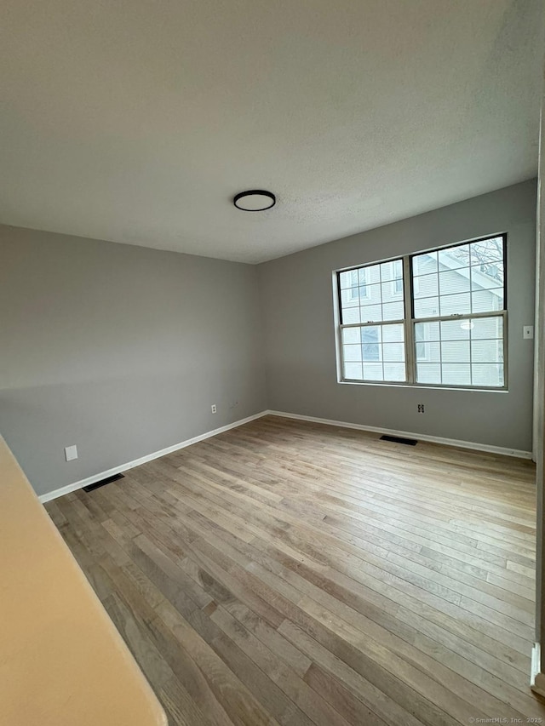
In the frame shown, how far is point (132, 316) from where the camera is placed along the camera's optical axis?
10.9ft

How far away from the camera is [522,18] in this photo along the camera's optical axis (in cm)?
116

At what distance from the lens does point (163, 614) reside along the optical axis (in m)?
1.48

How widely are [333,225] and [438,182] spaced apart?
109 centimetres

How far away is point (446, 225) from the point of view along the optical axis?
9.82 feet

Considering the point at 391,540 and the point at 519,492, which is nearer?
the point at 391,540

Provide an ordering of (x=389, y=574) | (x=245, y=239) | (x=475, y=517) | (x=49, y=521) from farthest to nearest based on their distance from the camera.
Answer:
1. (x=245, y=239)
2. (x=475, y=517)
3. (x=389, y=574)
4. (x=49, y=521)

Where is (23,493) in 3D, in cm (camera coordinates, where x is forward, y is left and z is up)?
(105, 91, -47)

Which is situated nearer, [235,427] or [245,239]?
[245,239]

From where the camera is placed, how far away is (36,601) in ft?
1.94

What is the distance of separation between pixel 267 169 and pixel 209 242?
161 cm

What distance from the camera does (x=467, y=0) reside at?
3.54ft

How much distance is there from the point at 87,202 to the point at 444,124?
8.42 feet

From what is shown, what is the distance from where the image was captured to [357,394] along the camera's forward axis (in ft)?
12.7

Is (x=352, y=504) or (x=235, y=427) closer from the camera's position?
(x=352, y=504)

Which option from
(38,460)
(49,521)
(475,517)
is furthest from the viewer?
(38,460)

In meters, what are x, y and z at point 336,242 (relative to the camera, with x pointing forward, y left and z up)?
(3.84, -0.85, 1.60)

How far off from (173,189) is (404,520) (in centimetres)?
300

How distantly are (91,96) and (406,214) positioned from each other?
2.89 metres

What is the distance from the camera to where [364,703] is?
3.59ft

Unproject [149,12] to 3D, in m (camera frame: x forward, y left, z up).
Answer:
(1.04, 0.44, 1.27)

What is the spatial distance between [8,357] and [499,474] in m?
4.41

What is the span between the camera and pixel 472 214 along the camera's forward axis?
9.32 feet
